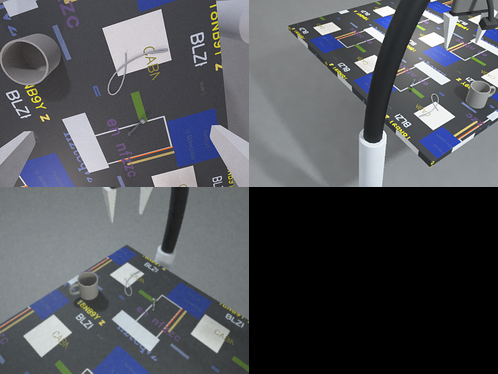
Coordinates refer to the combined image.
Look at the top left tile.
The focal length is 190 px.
The estimated depth of the mug at pixel (30, 58) from the camera is 369 mm.
Of the bolt at pixel (133, 130) and the spot at (170, 27), the one farther from the camera is the bolt at pixel (133, 130).
Seen from the camera, the spot at (223, 39) lies at a depth of 1054 mm.
Going straight from the mug at pixel (30, 58) to the spot at (223, 39) covers 1022 mm.
When the spot at (216, 22) and the spot at (78, 139) are compared by distance to the camera, the closer is the spot at (216, 22).
